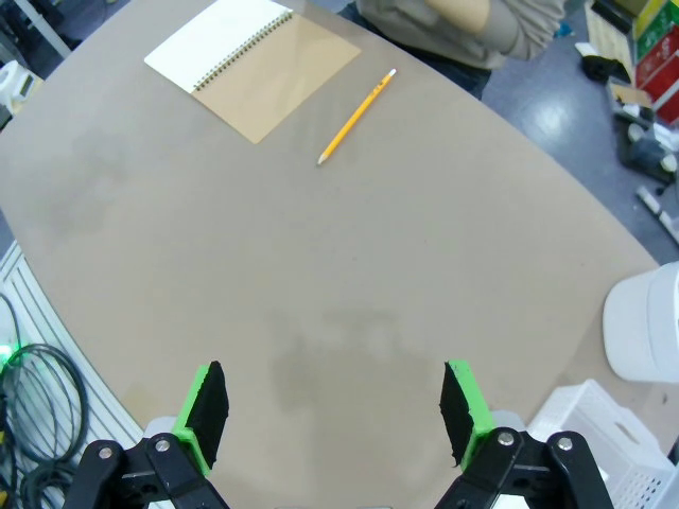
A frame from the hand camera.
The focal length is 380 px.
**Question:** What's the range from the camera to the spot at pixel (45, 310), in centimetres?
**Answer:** 57.3 centimetres.

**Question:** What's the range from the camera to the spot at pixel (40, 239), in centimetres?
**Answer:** 45.0 centimetres.

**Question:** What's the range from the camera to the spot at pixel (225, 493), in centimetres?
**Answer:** 37.2 centimetres.

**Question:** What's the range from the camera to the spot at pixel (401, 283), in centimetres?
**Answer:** 41.9 centimetres.

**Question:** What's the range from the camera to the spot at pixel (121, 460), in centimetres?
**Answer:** 8.0 centimetres.

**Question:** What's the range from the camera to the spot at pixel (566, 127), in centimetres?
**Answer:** 146.8 centimetres.

